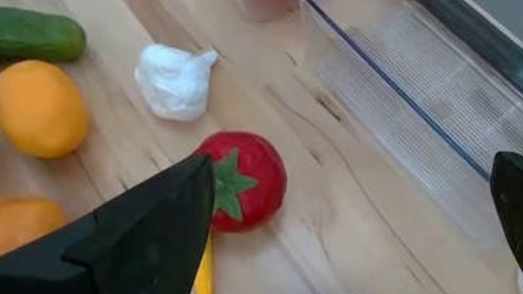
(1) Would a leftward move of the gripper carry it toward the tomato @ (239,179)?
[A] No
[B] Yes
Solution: [B]
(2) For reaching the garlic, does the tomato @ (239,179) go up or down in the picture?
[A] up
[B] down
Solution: [A]
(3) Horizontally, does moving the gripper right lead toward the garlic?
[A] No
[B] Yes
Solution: [A]
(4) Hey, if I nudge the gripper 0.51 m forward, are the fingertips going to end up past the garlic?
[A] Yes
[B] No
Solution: [A]
